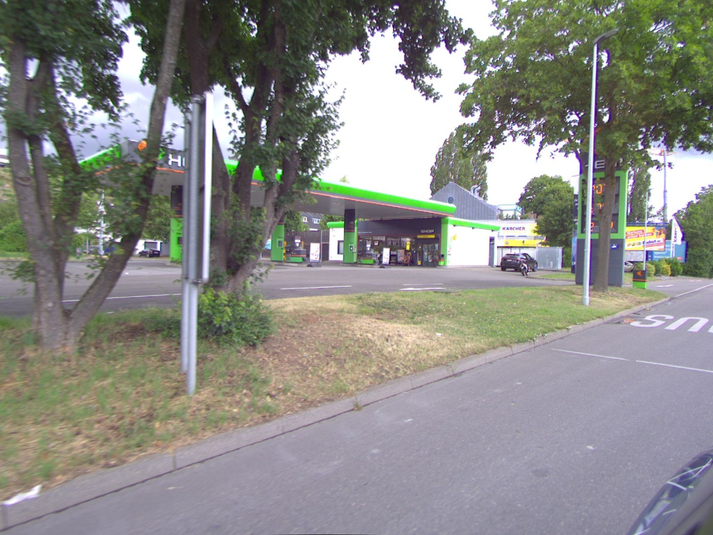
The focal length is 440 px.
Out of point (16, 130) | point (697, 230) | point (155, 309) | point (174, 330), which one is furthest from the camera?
point (697, 230)

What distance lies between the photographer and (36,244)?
162 inches

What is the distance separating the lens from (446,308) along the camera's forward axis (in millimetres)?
10240

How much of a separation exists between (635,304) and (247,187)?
14039 mm

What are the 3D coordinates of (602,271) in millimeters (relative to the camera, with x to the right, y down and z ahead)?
(9613, 150, 18114)

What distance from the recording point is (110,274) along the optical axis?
4.60 m

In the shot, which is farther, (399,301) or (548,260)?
(548,260)

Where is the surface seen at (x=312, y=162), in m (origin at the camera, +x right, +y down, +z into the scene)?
(-0.63, -1.42, 6.20)

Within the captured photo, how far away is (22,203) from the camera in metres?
4.00

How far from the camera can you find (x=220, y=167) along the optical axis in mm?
5930

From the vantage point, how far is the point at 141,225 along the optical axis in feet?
14.9

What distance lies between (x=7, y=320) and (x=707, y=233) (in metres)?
72.6

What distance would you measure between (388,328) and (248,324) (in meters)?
2.70

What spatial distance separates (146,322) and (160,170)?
2083 millimetres

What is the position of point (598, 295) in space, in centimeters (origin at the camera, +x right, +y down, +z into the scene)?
(872, 98, 1665)

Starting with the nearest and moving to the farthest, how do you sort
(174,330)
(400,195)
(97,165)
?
1. (97,165)
2. (174,330)
3. (400,195)

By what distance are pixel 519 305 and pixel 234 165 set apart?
29.7 ft

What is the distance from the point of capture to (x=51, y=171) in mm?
4255

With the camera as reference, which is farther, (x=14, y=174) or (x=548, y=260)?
(x=548, y=260)

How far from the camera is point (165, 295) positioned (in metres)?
9.49

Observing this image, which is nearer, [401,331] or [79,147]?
[79,147]

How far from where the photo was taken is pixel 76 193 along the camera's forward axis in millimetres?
4562

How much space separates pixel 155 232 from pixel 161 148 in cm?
99
